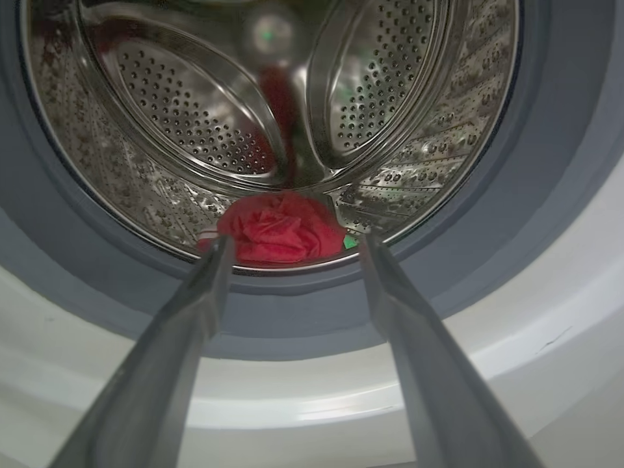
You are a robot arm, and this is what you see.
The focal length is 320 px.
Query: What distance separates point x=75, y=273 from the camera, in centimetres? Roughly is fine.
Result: 19 centimetres
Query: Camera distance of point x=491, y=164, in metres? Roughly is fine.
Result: 0.22 metres
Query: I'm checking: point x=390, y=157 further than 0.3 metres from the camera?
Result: Yes
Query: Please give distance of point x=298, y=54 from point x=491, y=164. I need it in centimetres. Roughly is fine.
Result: 35 centimetres
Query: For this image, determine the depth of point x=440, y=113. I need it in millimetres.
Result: 468 millimetres
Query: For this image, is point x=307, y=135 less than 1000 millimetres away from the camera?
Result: Yes
